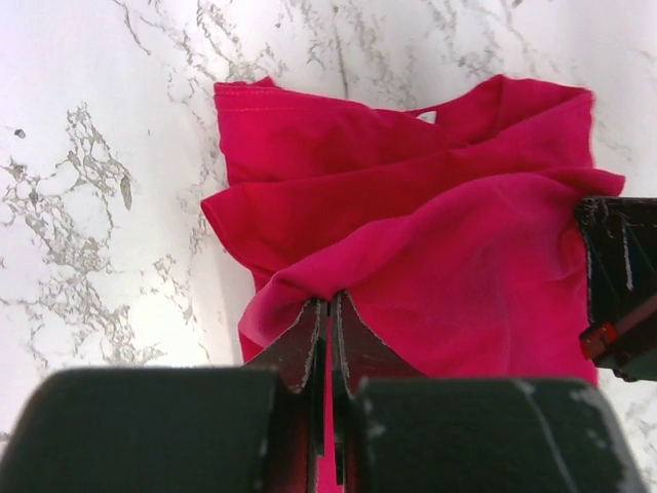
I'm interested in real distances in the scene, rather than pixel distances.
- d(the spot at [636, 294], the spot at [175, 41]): 0.256 m
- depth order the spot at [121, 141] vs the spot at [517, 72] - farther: the spot at [517, 72]
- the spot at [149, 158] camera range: 0.229 m
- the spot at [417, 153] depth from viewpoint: 0.240 m
